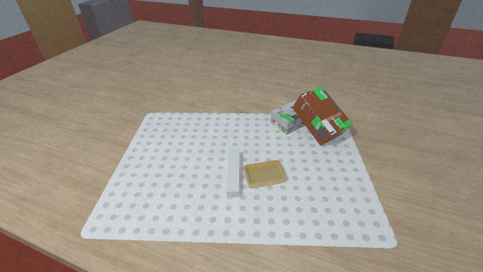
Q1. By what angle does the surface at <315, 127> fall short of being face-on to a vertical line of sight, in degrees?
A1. around 90°

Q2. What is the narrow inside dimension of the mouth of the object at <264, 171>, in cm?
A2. around 4 cm

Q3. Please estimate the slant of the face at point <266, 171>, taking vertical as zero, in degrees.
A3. around 90°

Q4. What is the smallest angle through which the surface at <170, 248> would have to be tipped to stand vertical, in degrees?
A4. around 90°

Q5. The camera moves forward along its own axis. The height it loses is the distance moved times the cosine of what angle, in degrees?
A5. around 51°

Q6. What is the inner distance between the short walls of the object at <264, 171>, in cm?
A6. around 6 cm

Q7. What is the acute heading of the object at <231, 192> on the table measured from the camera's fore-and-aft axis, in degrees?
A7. around 2°

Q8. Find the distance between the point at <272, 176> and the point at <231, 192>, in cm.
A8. around 8 cm

